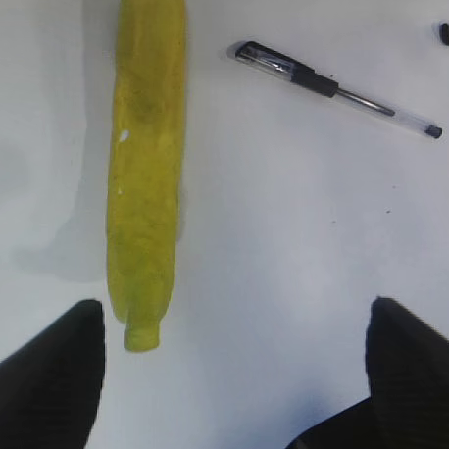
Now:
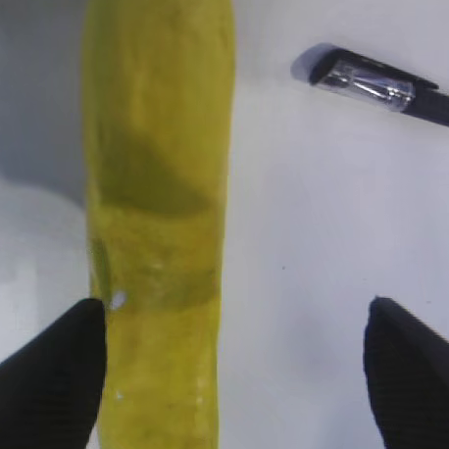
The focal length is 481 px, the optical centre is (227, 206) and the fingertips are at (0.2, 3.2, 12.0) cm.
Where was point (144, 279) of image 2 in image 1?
[138, 123]
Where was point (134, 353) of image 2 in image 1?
[130, 167]
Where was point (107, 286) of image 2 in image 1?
[119, 126]
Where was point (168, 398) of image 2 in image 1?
[147, 196]
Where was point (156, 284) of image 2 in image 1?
[145, 126]
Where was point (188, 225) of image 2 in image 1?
[163, 87]
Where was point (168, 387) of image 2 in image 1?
[147, 190]
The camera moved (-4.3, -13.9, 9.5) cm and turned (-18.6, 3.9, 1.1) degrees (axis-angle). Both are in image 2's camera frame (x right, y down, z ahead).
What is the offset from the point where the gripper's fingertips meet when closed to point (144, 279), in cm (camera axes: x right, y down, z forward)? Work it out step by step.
Match in image 1: (138, 123)
Lens distortion: small
Corrected for the turn = (138, 123) rotated by (18.6, -3.9, -1.1) degrees = (87, -55)
Disparity in y = -55 − 279 = -334 px
Pixels from centre = -55 − 206 = -261 px
Depth = (focal length × move down − pixels from centre × move ahead) / disparity = (481 × (-13.9) − (-261) × 9.5) / (-334) = (-6685.9 − (-2479.5)) / (-334) = -4206.4 / (-334) = 12.6 cm
Right of the camera = (x − centre x) × depth / focal length = (144 − 227) × 12.6 / 481 = -2.2 cm
Down from the camera = (y − centre y) × depth / focal length = (279 − 206) × 12.6 / 481 = 1.9 cm
Offset = (right, down, depth) − fingertips = (-2.2, 1.9, 12.6) − (0.2, 3.2, 12.0) = (-2.4, -1.3, 0.6) cm
Would closing now pinch that exact spot? maybe
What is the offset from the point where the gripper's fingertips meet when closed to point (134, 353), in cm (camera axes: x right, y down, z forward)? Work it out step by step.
Match in image 1: (130, 167)
Lens distortion: small
Corrected for the turn = (130, 167) rotated by (18.6, -3.9, -1.1) degrees = (83, 0)
Disparity in y = 0 − 353 = -353 px
Pixels from centre = 0 − 206 = -206 px
Depth = (focal length × move down − pixels from centre × move ahead) / disparity = (481 × (-13.9) − (-206) × 9.5) / (-353) = (-6685.9 − (-1957)) / (-353) = -4728.9 / (-353) = 13.4 cm
Right of the camera = (x − centre x) × depth / focal length = (134 − 227) × 13.4 / 481 = -2.6 cm
Down from the camera = (y − centre y) × depth / focal length = (353 − 206) × 13.4 / 481 = 4.1 cm
Offset = (right, down, depth) − fingertips = (-2.6, 4.1, 13.4) − (0.2, 3.2, 12.0) = (-2.8, 0.9, 1.4) cm
Would closing now pinch that exact spot? maybe
